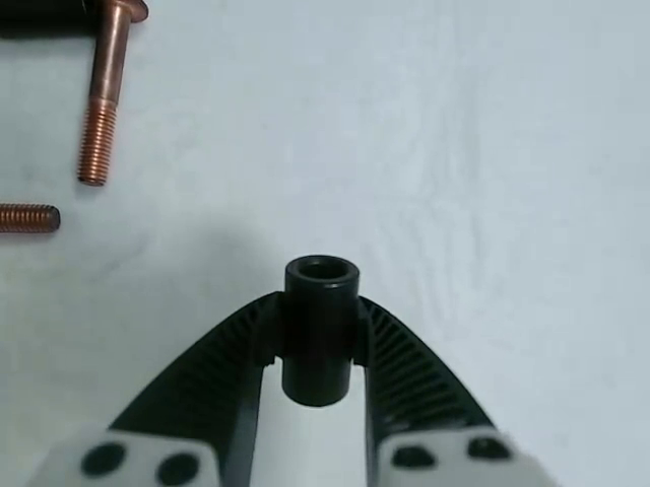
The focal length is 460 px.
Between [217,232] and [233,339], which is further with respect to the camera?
[217,232]

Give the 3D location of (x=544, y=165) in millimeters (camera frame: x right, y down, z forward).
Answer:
(83, -31, 180)

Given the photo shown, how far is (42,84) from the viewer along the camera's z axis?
168 mm

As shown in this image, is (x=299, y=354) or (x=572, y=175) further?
(x=572, y=175)

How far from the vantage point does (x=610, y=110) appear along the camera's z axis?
186mm

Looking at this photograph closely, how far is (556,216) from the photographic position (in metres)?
0.177

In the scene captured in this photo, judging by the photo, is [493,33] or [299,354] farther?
[493,33]

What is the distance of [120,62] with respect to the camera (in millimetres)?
165

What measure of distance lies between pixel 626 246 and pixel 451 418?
133 mm

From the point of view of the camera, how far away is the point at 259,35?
0.179 meters

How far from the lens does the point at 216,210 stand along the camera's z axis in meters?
0.166

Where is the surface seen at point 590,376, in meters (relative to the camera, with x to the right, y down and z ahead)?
(0.095, 0.049, 0.169)

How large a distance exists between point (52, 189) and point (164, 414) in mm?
115

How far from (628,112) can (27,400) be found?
0.811 ft

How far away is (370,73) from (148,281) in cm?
11.4

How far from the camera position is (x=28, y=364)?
153mm

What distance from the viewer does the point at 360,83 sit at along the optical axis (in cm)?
17.9
